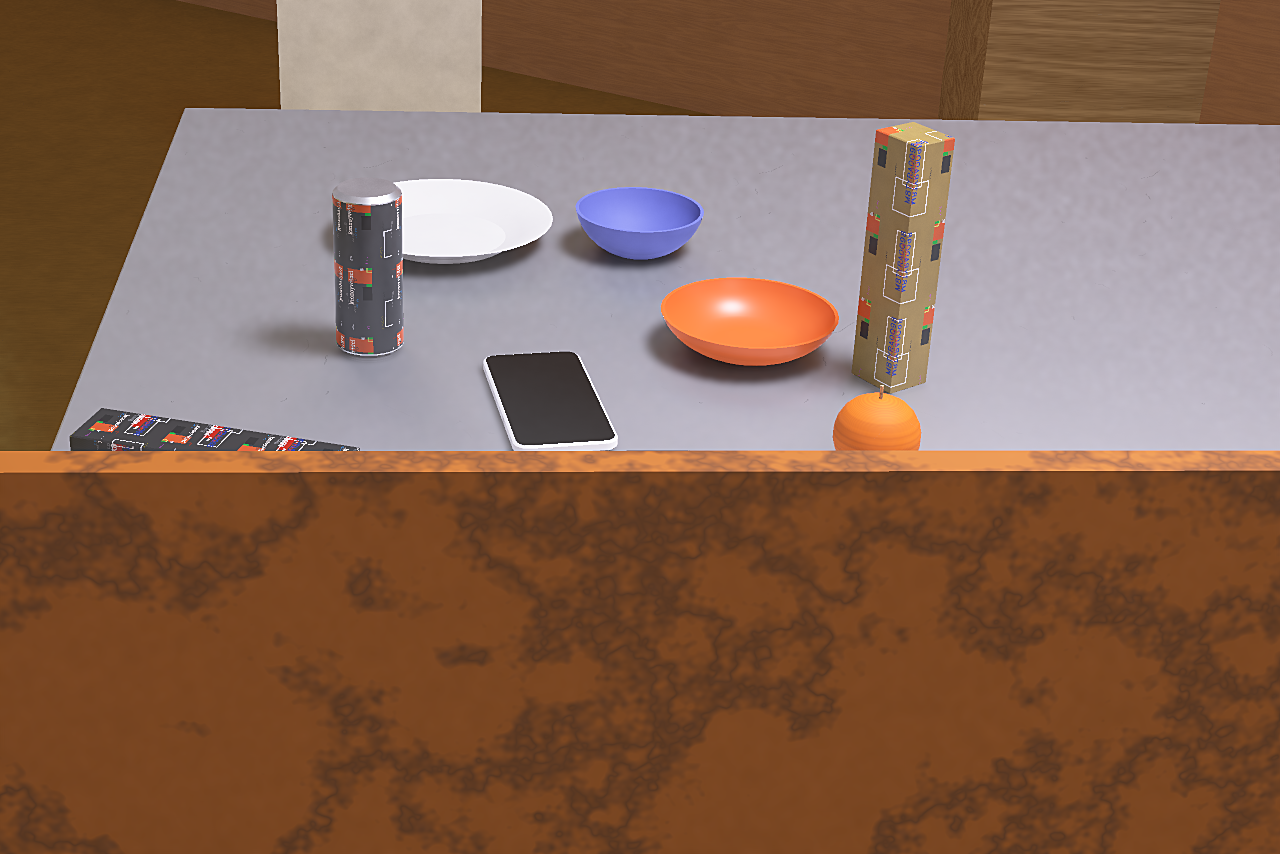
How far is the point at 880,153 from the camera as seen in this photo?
1.472m

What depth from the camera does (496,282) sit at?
5.566 feet

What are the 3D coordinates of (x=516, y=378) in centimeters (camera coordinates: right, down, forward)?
(-9.5, -3.7, 150.7)

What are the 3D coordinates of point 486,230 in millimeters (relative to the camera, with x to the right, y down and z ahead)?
(-140, -180, 1795)

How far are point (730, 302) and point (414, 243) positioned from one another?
1.010 ft

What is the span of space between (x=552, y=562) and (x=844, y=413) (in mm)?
542

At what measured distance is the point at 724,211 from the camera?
1878 mm

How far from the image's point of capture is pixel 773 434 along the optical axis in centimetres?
145.9

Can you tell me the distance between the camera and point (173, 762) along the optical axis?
36.03 inches

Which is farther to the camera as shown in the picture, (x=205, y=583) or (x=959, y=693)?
(x=959, y=693)

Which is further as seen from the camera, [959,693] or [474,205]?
[474,205]

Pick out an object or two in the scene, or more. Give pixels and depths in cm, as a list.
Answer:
- bowl (639, 217): 181.3 cm
- box (902, 255): 148.0 cm

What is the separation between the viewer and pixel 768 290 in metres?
1.641

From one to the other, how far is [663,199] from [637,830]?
946 millimetres

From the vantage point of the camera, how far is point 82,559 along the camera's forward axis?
2.831 feet

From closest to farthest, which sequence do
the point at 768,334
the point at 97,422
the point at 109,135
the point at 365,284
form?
the point at 97,422, the point at 365,284, the point at 768,334, the point at 109,135

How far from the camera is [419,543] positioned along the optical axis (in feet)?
2.866

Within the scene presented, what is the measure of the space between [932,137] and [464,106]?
2282mm
